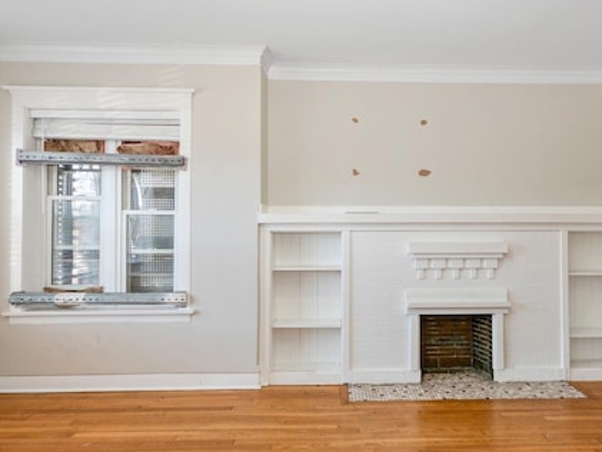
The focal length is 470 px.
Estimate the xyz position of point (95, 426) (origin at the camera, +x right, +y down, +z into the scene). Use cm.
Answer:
(-128, 126, 309)

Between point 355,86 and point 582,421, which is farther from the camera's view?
point 355,86

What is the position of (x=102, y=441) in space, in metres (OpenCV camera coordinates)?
(-1.16, 1.26, 2.89)

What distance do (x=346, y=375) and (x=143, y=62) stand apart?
114 inches

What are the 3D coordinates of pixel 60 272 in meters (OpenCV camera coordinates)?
(-1.88, 0.37, 3.90)

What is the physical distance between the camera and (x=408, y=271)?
12.1 feet

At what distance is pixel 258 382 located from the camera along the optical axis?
12.1 ft

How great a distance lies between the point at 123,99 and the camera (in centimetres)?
374

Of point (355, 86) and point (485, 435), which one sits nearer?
point (485, 435)

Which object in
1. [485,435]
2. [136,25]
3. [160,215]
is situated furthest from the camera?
[160,215]

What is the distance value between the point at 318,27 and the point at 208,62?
38.2 inches

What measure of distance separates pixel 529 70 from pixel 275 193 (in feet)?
7.93

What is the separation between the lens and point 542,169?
391 cm

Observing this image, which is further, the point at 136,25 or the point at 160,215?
the point at 160,215

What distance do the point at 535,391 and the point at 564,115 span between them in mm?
2324

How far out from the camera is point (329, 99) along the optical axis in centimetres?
396

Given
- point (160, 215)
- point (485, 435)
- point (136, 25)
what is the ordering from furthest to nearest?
point (160, 215) → point (136, 25) → point (485, 435)

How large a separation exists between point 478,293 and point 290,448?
190 centimetres

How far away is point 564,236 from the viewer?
3.64 metres

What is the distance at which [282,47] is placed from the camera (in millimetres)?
3597

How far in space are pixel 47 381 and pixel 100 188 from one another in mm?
1516

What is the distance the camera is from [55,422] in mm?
3183

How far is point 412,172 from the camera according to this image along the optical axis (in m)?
3.95
